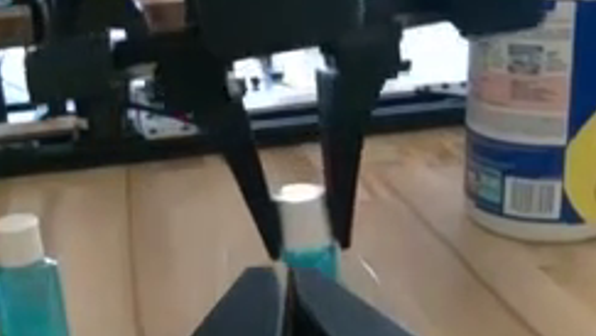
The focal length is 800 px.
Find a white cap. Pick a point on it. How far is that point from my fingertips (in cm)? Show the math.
Where the fingertips would meet: at (297, 307), depth ≈ 10.9 cm
White cap: at (302, 199), depth ≈ 30.1 cm
Forward = object depth − fingertip depth = 30.1 − 10.9 = 19.2 cm
Right of the fingertips ≈ 2.0 cm
Down from the fingertips ≈ -0.8 cm
Straight-line distance = √(forward² + right² + down²) = √(19.2² + 2.0² + (-0.8)²) = 19.3 cm
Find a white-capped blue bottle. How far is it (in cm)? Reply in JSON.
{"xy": [23, 275], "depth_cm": 39.8}
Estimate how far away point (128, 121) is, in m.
0.75
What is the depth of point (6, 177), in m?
0.71
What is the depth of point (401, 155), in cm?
69.6
